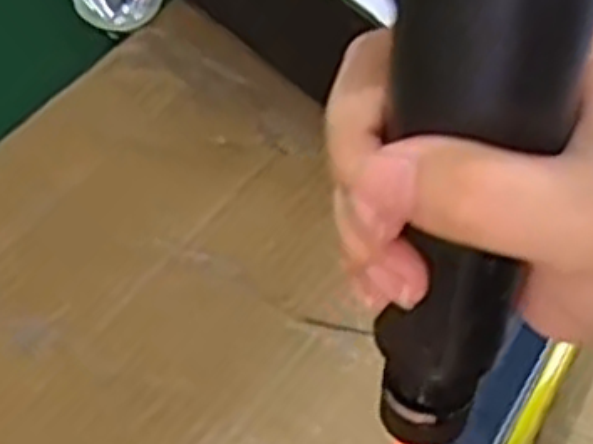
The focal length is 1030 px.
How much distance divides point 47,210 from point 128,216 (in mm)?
37

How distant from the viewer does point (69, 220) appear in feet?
1.572

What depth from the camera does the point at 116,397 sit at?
1.360ft

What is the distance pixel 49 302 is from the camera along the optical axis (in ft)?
1.459

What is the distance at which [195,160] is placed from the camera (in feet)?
1.646

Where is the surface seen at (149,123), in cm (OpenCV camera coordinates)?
(-7.3, -4.9, 52.3)

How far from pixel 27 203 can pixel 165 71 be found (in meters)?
0.107

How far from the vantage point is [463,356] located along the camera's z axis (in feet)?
0.874

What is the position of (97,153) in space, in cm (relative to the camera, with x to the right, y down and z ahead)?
(-9.6, -3.3, 50.8)

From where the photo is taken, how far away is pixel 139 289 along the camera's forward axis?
45.2cm

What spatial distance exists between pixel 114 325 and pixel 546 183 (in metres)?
0.273

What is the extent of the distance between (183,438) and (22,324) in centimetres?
8.8

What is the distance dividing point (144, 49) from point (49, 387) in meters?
0.203

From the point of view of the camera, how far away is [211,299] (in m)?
0.446

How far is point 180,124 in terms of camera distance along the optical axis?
0.519 m

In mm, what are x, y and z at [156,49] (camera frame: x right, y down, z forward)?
(-73, -90, 547)

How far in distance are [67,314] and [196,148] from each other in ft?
0.367

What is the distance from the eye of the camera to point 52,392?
41.7cm
